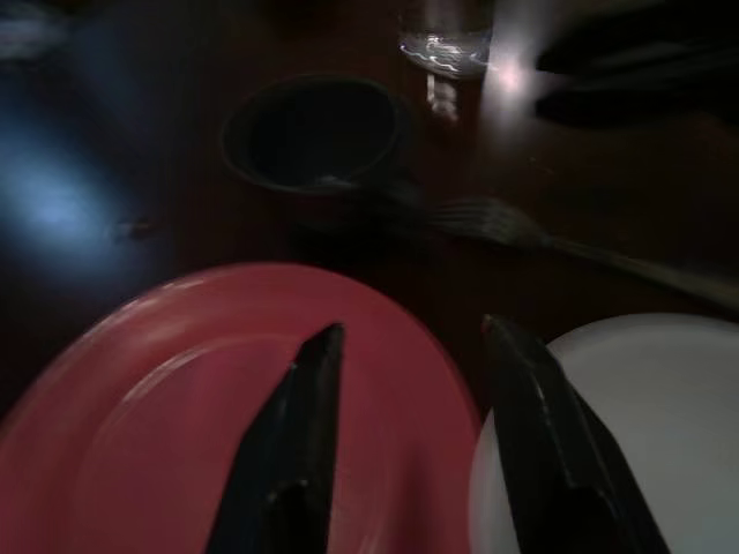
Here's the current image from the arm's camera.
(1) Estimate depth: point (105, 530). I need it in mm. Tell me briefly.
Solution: That's 191 mm.
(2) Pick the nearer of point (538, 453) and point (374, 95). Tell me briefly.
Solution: I'd say point (538, 453).
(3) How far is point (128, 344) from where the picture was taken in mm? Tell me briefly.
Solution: It's roughly 230 mm from the lens.
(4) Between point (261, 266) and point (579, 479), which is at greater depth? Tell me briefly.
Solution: That's point (261, 266).
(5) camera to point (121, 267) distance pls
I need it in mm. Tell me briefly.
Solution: It's 273 mm away.
